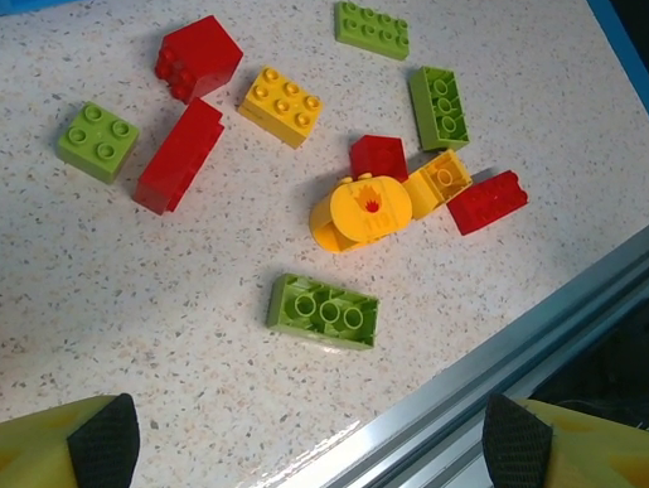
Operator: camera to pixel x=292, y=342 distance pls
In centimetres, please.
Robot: 30.0 cm
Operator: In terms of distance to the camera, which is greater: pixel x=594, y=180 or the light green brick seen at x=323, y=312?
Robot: pixel x=594, y=180
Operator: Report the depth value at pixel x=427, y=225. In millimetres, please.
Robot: 374 mm
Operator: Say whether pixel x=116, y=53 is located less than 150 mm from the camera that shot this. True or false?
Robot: false
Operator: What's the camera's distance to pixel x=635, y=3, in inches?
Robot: 23.4 in
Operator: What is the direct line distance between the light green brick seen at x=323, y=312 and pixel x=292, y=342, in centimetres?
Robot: 2.6 cm
